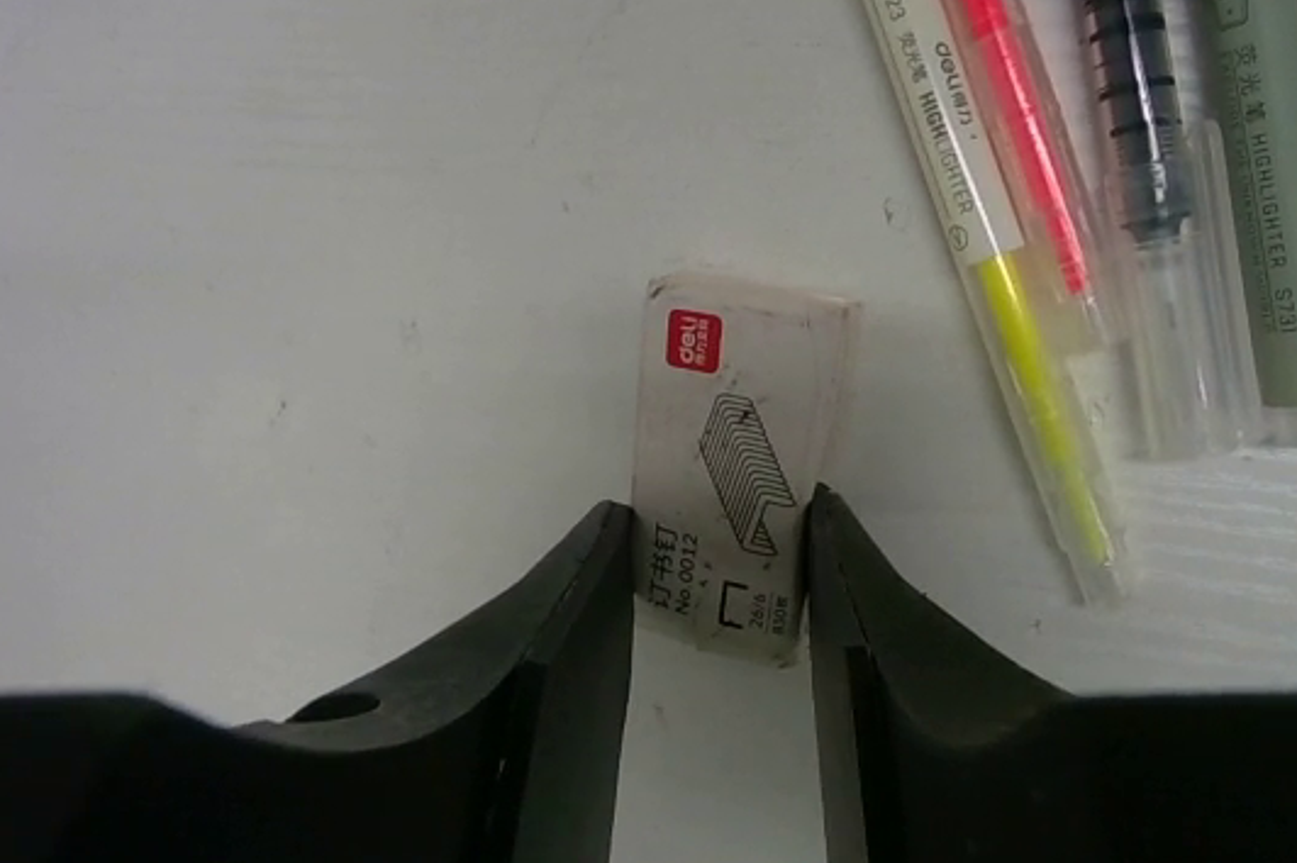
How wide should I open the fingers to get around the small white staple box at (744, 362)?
about 0.027 metres
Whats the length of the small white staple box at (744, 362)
about 0.055 metres
